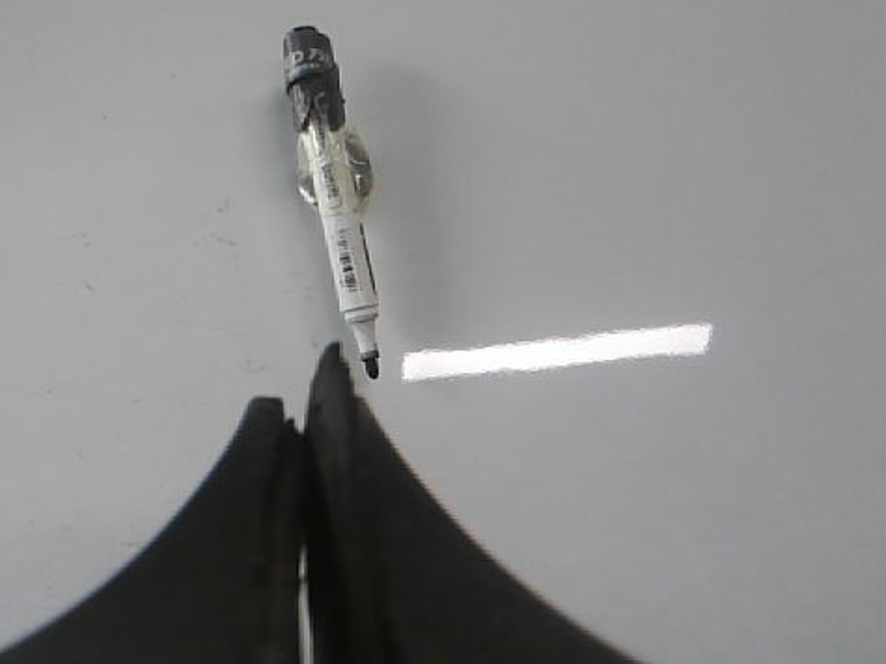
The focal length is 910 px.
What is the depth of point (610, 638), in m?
0.332
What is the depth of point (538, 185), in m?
0.366
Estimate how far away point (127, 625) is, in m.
0.068
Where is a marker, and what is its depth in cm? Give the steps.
Position in the image: (332, 155)
Edges: (316, 28), (356, 345)
Apparent span = √((356 - 316)² + (345 - 28)²) = 320 px
True span ≈ 11.8 cm
Depth = focal length × true span / apparent span = 910 × 11.8 / 320 = 33.6 cm
